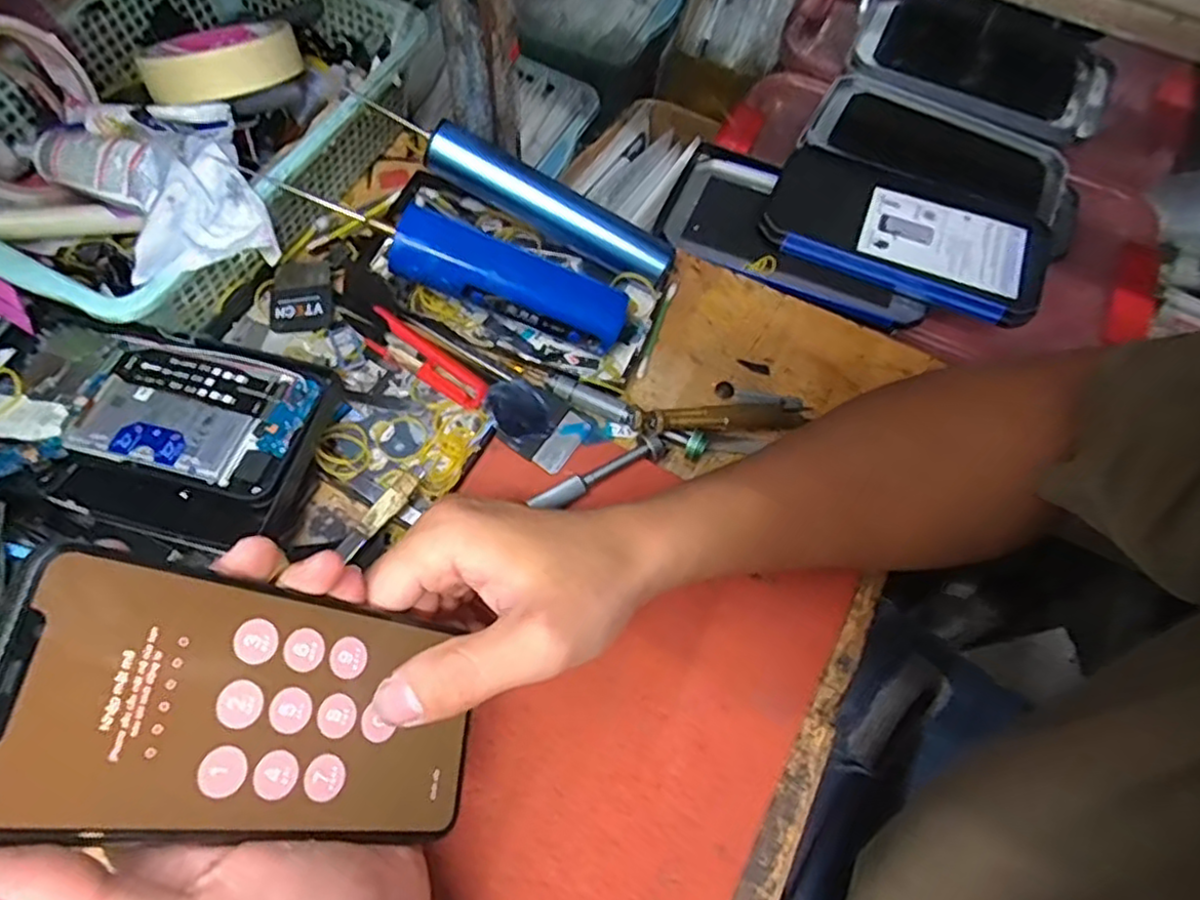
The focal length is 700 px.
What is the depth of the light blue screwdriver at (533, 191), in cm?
41.3
